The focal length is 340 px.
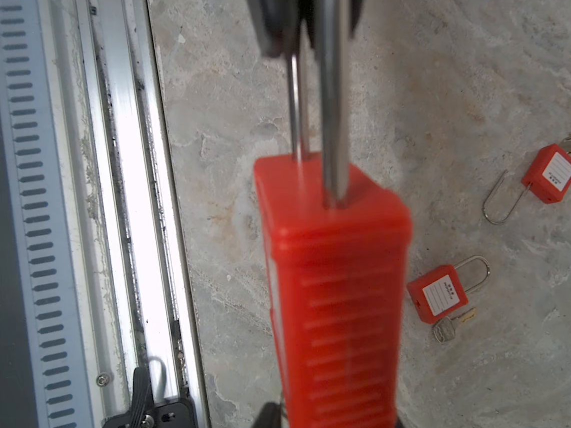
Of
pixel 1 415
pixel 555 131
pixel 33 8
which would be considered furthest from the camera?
pixel 555 131

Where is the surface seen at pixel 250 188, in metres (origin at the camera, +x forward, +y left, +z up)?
(0.330, 0.032, 0.021)

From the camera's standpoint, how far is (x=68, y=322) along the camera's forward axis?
0.995 feet

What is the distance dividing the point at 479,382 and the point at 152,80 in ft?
1.40

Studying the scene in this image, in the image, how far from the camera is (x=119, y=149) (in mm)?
325

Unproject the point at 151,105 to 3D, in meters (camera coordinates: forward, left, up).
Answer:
(0.332, 0.122, 0.093)

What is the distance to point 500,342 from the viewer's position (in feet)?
1.07

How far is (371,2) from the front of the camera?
360mm

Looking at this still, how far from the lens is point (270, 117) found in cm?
33.9

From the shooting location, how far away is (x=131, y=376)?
302 mm

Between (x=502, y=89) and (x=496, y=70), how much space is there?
22mm

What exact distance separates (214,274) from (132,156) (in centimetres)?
12.5

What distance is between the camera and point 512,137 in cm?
35.3

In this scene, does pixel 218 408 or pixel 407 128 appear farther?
pixel 407 128

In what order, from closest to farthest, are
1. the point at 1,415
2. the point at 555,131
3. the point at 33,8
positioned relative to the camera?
the point at 1,415, the point at 33,8, the point at 555,131

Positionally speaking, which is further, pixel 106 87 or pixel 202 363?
pixel 106 87

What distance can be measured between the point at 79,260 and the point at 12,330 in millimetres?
72

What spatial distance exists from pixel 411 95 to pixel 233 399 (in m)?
0.33

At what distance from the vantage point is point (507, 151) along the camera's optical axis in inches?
13.81

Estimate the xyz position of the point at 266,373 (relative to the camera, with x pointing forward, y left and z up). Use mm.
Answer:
(311, 16, -140)

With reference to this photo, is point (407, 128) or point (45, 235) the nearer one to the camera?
point (45, 235)

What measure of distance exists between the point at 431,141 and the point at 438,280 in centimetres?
13.7

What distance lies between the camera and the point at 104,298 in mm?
306
